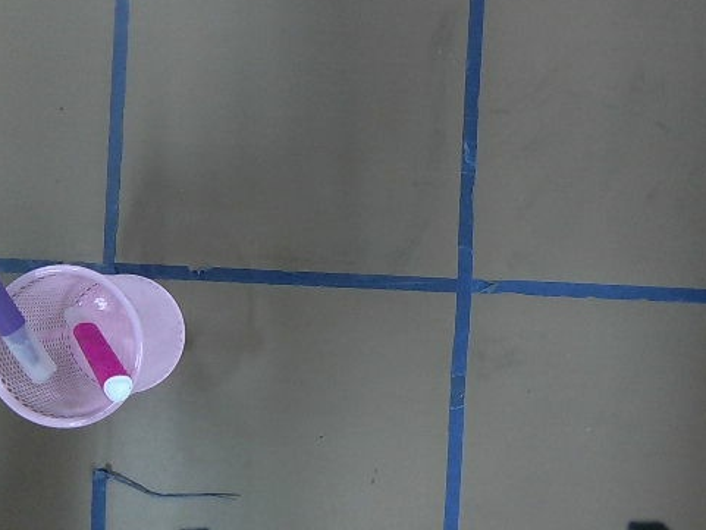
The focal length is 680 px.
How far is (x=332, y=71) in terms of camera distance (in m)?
0.472

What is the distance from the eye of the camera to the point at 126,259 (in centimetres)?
47.6

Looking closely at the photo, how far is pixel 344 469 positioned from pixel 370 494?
0.084 ft

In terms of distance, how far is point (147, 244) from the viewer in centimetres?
47.5

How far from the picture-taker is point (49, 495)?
476mm

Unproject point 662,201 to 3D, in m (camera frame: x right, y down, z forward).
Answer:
(0.212, -0.043, 0.466)

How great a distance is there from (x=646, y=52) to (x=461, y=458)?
30.6 centimetres

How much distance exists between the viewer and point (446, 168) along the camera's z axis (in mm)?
470

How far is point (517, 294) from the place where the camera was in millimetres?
468

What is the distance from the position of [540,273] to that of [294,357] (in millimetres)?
180

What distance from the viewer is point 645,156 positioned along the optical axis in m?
0.467

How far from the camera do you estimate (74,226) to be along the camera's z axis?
477 millimetres

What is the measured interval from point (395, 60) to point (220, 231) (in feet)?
0.547

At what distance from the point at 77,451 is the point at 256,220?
0.205 m

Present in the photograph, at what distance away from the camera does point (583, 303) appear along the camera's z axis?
0.467 meters

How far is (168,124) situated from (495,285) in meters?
0.251

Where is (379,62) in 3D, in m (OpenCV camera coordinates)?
(0.018, -0.138, 0.472)

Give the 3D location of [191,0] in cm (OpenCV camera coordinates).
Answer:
(-11.0, -18.0, 47.5)
